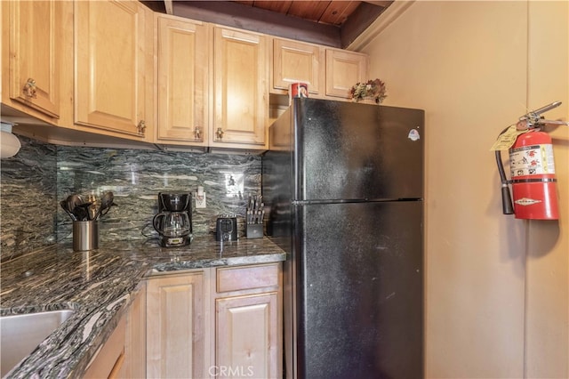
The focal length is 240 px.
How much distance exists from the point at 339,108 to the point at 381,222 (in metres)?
0.63

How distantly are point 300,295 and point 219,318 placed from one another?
45cm

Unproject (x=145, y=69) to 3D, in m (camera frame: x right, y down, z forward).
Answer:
(-0.78, -0.67, 1.37)

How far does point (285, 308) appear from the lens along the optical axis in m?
1.32

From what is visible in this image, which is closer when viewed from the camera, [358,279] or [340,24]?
[358,279]

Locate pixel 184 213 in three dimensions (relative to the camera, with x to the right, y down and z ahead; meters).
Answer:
(-0.63, 0.15, 1.52)

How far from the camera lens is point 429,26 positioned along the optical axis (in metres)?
1.35

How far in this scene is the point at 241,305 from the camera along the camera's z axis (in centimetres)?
128

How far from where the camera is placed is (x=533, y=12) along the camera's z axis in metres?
0.92

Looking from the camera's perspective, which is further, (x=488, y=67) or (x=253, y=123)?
(x=253, y=123)

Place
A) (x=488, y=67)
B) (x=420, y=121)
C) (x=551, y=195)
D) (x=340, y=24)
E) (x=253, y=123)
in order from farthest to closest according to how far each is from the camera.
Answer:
(x=340, y=24) → (x=253, y=123) → (x=420, y=121) → (x=488, y=67) → (x=551, y=195)

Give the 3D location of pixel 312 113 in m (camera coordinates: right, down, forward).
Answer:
(0.14, -0.37, 1.18)

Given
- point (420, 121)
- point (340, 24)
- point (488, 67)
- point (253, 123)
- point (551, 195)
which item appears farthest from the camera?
point (340, 24)

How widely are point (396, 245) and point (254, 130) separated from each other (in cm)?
108

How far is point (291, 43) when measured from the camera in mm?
1639

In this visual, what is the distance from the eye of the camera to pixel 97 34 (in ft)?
3.88

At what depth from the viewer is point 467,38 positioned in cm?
117

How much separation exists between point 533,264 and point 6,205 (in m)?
2.28

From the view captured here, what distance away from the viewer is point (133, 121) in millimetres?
1325

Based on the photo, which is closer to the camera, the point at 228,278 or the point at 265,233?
the point at 228,278

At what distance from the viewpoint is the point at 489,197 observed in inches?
42.2

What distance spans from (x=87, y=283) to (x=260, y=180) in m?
1.19

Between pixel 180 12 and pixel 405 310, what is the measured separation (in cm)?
232
